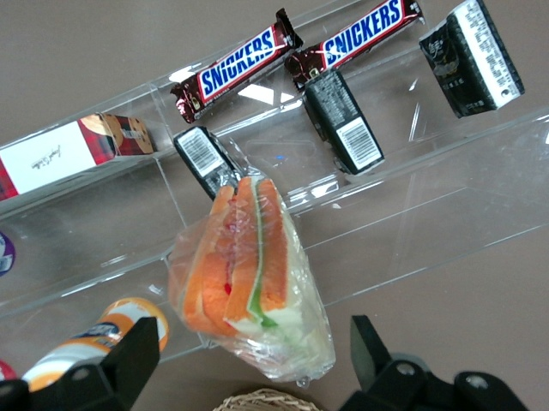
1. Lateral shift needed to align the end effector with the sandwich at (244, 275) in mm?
Left 5 mm
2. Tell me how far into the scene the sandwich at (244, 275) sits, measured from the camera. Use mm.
Approx. 144 mm
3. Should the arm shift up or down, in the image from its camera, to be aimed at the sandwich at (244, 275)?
Up
